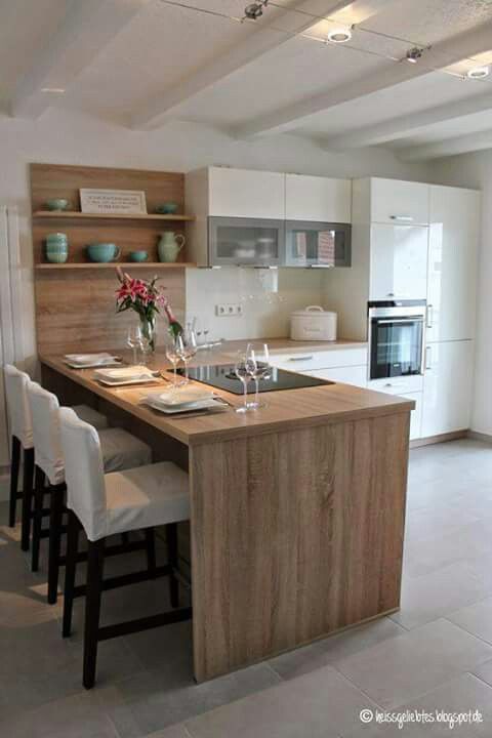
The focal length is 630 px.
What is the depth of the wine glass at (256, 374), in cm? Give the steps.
Opposite edges: (252, 347), (250, 410)
Physical size ≈ 26.4 cm
Apparent size = √((252 - 250)² + (410 - 347)²) = 63 px
Depth = focal length × physical size / apparent size = 630 × 26.4 / 63 = 264.0 cm
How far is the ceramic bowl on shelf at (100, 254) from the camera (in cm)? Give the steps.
Opposite edges: (86, 253), (120, 253)
Physical size ≈ 22.3 cm
Apparent size = 120 - 86 = 34 px
Depth = focal length × physical size / apparent size = 630 × 22.3 / 34 = 413.2 cm
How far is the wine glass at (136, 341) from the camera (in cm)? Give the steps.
Opposite edges: (132, 324), (137, 363)
Physical size ≈ 23.5 cm
Apparent size = √((137 - 132)² + (363 - 324)²) = 39 px
Depth = focal length × physical size / apparent size = 630 × 23.5 / 39 = 379.6 cm
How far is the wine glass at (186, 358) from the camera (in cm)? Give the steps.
Opposite edges: (183, 329), (188, 382)
Physical size ≈ 26.5 cm
Apparent size = √((188 - 183)² + (382 - 329)²) = 53 px
Depth = focal length × physical size / apparent size = 630 × 26.5 / 53 = 315.0 cm
